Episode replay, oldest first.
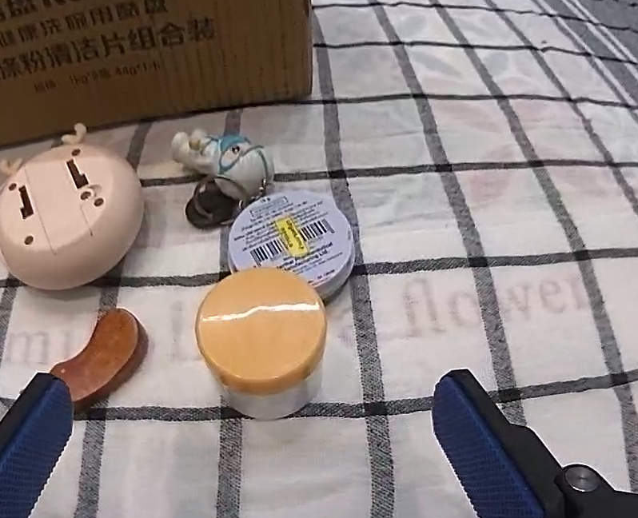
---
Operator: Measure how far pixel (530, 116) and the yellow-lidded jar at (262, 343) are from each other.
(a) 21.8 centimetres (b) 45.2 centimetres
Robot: (a)
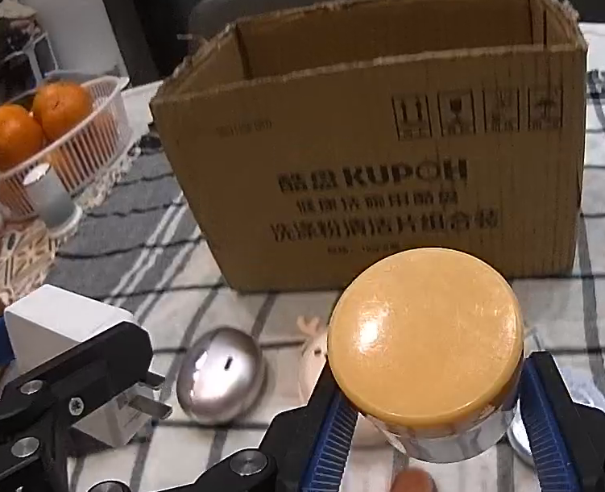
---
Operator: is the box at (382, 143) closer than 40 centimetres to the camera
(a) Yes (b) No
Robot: (a)
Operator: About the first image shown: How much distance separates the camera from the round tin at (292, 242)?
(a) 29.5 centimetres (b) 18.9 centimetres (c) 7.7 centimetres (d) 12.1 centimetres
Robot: (b)
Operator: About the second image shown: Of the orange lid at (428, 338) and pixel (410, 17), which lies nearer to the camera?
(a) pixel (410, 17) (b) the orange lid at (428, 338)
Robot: (b)
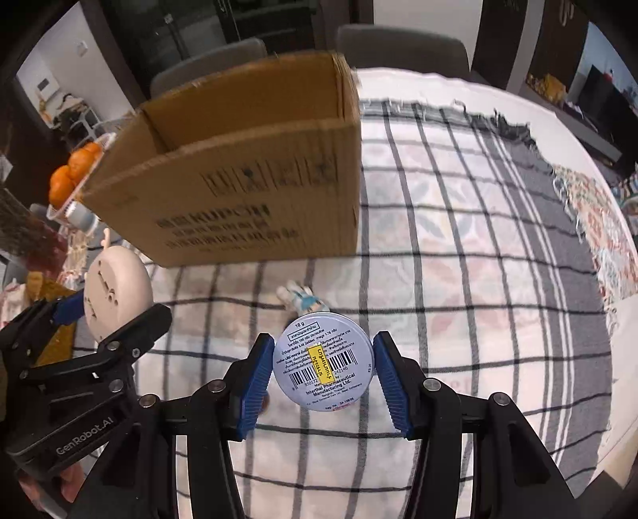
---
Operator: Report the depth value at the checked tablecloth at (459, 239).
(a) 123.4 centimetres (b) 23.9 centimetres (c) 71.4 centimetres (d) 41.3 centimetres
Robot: (b)
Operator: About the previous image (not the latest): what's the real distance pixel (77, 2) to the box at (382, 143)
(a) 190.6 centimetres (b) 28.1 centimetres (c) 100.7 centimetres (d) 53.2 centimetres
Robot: (a)
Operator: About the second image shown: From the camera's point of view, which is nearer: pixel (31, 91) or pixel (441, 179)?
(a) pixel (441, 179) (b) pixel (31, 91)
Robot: (a)
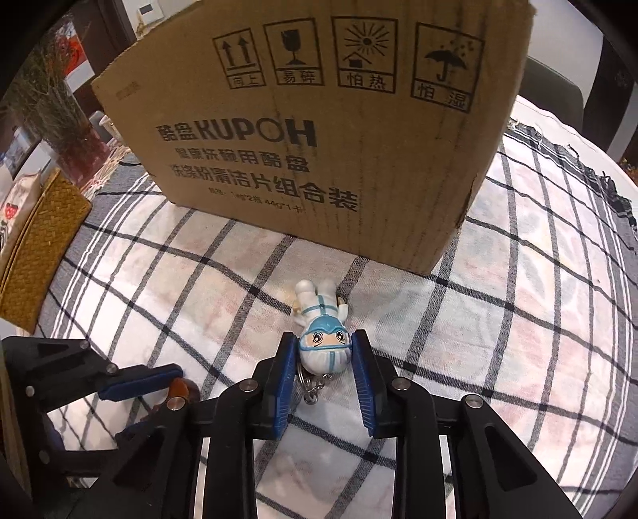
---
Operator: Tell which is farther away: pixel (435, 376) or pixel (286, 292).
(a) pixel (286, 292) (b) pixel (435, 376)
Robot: (a)
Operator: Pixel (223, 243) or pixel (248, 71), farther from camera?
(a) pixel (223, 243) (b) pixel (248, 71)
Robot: (a)
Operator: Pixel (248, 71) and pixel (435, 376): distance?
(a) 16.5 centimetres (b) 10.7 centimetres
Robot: (a)
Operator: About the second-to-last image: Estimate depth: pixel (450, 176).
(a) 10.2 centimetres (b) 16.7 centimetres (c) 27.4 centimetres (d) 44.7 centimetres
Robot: (c)
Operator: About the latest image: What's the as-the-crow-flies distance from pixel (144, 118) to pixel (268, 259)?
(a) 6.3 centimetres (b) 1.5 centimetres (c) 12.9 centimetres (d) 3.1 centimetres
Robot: (c)
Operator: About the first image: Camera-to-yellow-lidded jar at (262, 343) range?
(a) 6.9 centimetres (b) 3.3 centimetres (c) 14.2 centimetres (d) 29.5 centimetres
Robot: (c)
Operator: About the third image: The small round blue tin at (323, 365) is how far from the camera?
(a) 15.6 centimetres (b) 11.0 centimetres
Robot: (b)
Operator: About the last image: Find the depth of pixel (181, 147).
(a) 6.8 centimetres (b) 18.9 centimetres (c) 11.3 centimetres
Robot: (c)
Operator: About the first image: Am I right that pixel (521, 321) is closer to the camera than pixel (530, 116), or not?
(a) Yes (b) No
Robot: (a)
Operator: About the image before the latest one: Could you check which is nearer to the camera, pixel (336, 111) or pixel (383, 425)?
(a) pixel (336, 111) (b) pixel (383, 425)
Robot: (b)
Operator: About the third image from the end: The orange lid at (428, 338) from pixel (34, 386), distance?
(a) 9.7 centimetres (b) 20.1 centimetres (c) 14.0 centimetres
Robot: (a)
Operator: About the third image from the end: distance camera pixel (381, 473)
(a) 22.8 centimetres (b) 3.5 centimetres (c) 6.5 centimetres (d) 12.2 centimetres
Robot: (a)
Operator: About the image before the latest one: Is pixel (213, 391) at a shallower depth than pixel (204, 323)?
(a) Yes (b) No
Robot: (a)
